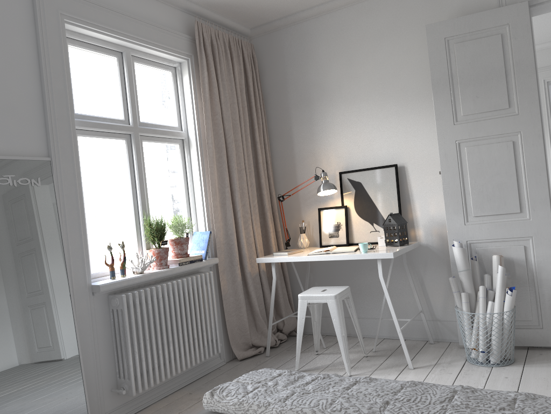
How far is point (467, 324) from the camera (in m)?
3.191
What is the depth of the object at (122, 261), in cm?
296.0
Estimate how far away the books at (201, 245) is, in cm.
358.9
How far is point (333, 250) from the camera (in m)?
3.567
